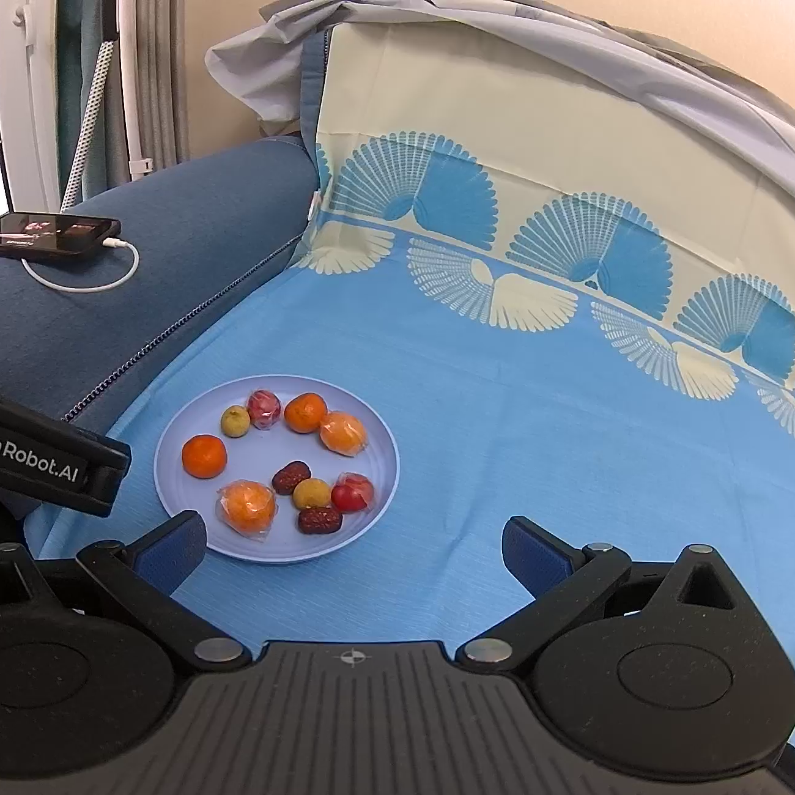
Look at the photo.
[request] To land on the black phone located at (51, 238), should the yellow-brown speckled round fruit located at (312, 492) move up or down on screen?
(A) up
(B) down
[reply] A
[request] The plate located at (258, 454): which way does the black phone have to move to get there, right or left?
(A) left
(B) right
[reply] B
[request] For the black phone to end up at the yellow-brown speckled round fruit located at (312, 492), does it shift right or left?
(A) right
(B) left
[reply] A
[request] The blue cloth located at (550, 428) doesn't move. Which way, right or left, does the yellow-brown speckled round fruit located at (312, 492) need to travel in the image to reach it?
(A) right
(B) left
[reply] A
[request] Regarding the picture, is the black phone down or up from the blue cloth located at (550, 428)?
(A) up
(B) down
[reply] A
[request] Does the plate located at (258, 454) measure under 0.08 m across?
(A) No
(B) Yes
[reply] A
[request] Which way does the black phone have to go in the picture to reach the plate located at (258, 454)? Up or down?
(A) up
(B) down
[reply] B
